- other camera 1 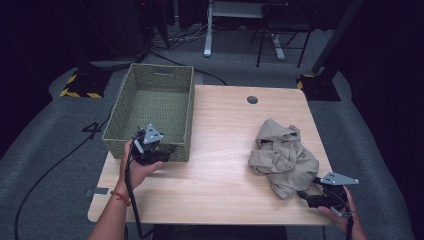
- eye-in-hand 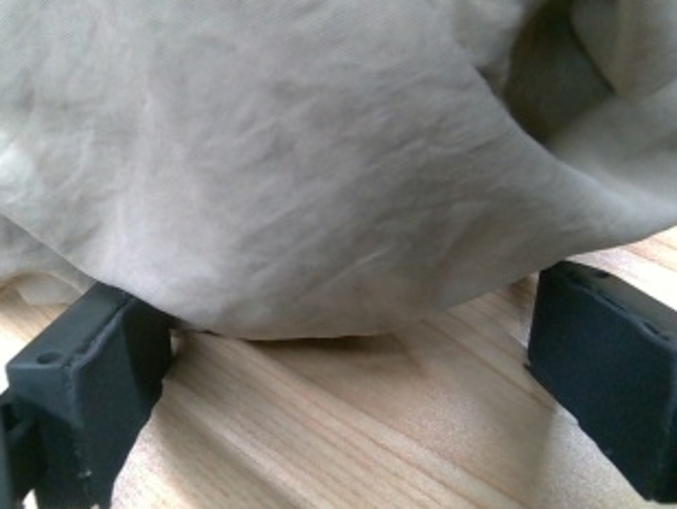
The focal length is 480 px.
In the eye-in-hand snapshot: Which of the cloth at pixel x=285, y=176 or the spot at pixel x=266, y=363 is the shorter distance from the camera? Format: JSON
{"answer": "cloth at pixel x=285, y=176"}
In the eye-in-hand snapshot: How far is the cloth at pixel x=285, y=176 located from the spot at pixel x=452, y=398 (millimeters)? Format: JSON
{"answer_mm": 75}
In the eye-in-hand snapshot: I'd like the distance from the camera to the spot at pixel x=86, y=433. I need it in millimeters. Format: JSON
{"answer_mm": 62}
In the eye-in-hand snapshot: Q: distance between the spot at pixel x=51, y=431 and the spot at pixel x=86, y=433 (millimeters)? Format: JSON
{"answer_mm": 4}
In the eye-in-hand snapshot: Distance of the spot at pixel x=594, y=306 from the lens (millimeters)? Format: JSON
{"answer_mm": 77}
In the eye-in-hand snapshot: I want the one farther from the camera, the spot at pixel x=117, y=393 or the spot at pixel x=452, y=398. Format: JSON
{"answer": "spot at pixel x=452, y=398"}
